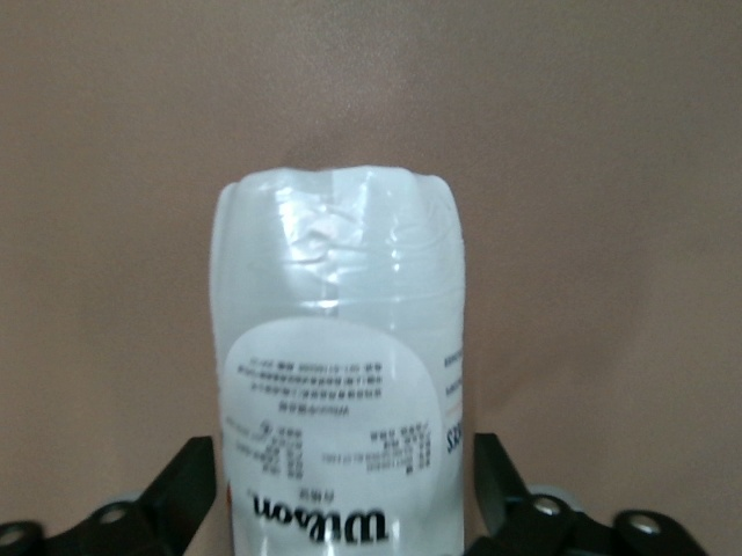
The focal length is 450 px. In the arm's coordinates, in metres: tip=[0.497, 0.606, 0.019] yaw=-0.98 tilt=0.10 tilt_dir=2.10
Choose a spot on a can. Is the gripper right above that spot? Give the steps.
Can: pixel (342, 346)
Where the gripper would land: (344, 442)
Offset right in the picture ≈ 0.007 m
Offset up in the picture ≈ 0.048 m
Picture right, in the arm's axes = (cos(yaw), sin(yaw)) = (cos(-0.98), sin(-0.98)) = (0.557, -0.830)
Picture up, in the arm's axes = (-sin(yaw), cos(yaw)) = (0.830, 0.557)
Move = offset right × picture right + offset up × picture up = 0.007 × (0.557, -0.830) + 0.048 × (0.830, 0.557) = (0.044, 0.021) m
New position = tip + move = (0.497, 0.606) + (0.044, 0.021) = (0.541, 0.627) m
Distance to move = √(0.044² + 0.021²) = 0.049 m
Lined up (within 0.02 m)? 0.049 ≥ 0.02, so no
